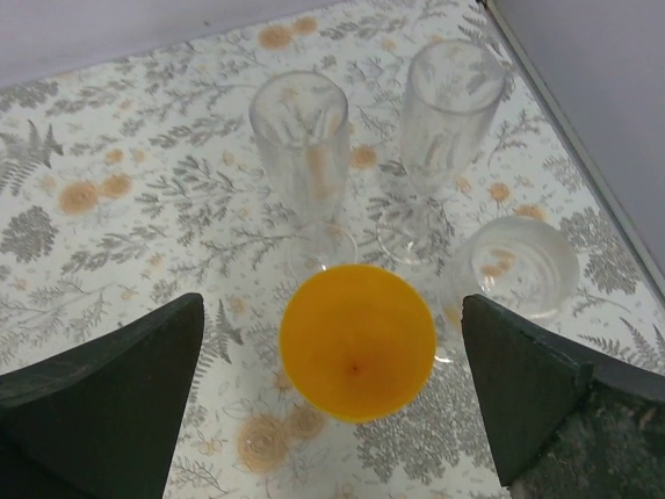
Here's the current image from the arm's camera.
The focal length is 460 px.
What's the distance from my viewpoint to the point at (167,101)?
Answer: That's 0.518 m.
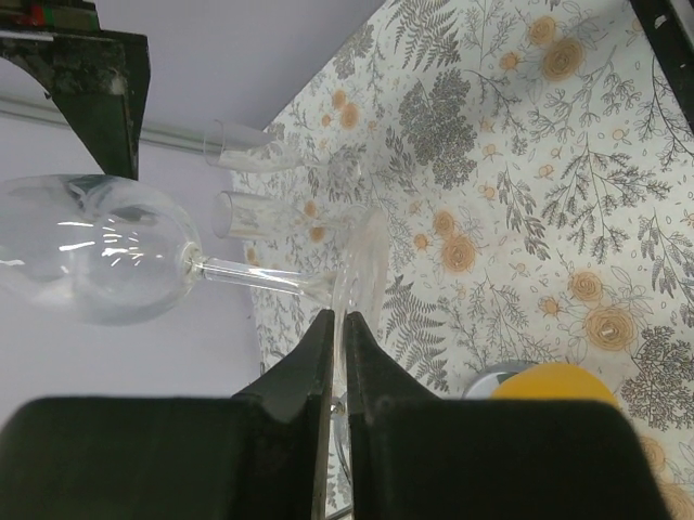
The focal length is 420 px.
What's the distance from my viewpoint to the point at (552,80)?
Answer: That's 0.413 m.
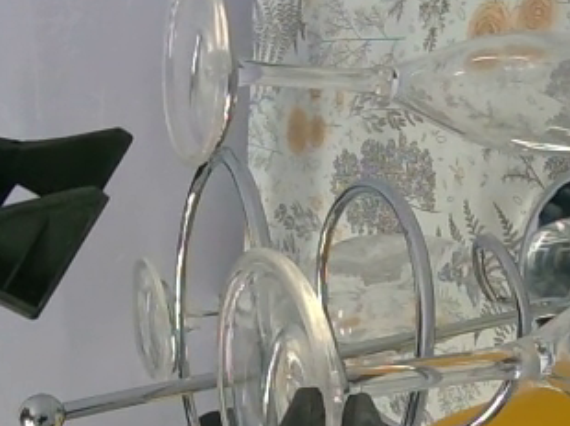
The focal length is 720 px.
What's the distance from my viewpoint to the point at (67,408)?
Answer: That's 0.232 m.
